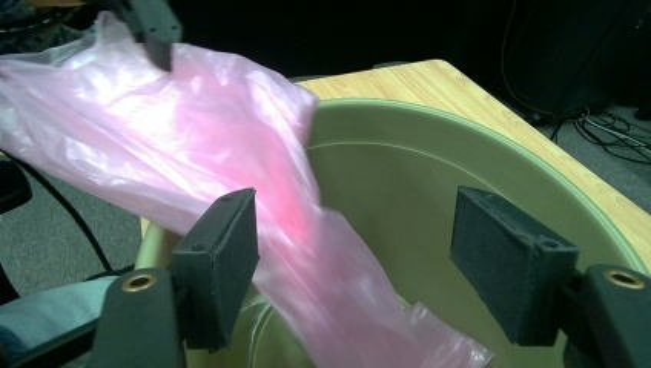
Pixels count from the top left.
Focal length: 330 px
| lens-to-pixel (x=473, y=69) distance | 163 cm |
| 3D distance between pixel (x=473, y=69) and pixel (x=555, y=278) | 181 cm |
| Euclidean distance pixel (x=555, y=95) to pixel (x=366, y=103) | 165 cm |
| distance from pixel (x=62, y=258) to pixel (x=189, y=80) | 116 cm |
| closer to camera (pixel (x=189, y=80) vs pixel (x=386, y=28)) | Pixel (x=189, y=80) |
| pixel (x=62, y=258) z distance from camera | 104 cm |
| camera-to-pixel (x=555, y=278) distance | 7 cm |
